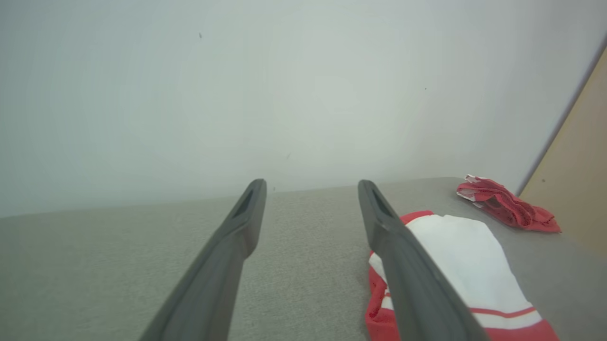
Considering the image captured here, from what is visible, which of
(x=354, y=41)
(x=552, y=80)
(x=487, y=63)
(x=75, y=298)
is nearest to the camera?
(x=75, y=298)

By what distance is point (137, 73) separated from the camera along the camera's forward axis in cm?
38.6

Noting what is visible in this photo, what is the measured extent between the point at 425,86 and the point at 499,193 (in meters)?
0.344

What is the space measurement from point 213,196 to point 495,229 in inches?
22.23

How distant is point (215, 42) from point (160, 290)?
39.3cm

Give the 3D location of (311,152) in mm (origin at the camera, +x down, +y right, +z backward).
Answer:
(-30, 21, -584)

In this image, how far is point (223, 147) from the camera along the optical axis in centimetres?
49.7

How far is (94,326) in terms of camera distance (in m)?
0.176

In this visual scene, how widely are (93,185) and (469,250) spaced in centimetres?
60.8

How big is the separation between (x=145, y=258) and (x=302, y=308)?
0.577 feet

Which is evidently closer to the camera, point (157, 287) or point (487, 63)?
point (157, 287)

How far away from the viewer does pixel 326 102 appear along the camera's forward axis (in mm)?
538

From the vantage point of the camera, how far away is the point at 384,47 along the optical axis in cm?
53.3

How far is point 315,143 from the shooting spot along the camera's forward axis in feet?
1.889

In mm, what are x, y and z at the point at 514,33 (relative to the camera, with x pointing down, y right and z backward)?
(-403, 647, -665)

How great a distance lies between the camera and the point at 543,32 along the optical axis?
0.715 metres

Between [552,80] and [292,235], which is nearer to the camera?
[292,235]

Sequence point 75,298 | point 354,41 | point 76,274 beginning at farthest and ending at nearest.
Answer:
point 354,41 > point 76,274 > point 75,298

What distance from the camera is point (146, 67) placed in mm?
388

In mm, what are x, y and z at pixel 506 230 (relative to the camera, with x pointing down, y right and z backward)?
(117, 356, -389)

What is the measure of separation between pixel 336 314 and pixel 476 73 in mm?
796

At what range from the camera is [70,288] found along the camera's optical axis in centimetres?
20.1
